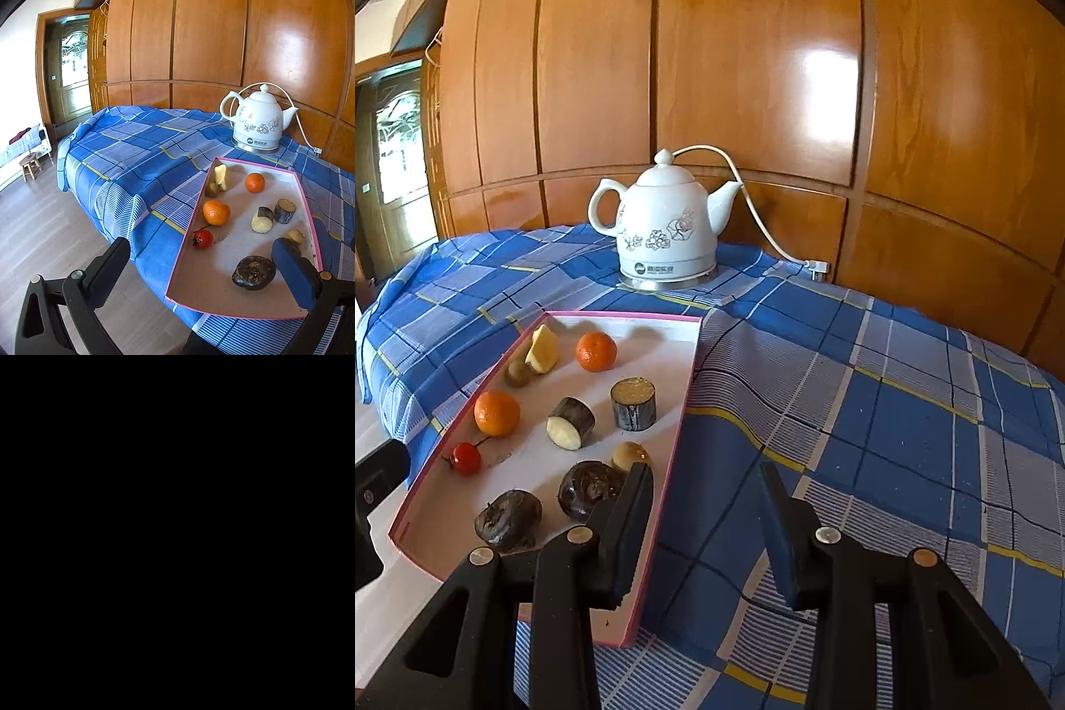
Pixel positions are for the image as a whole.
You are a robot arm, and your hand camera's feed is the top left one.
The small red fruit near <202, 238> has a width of 3 cm.
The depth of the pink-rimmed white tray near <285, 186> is 34 cm.
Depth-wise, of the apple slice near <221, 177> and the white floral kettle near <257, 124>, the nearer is the apple slice.
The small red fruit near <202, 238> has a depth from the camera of 21 cm.
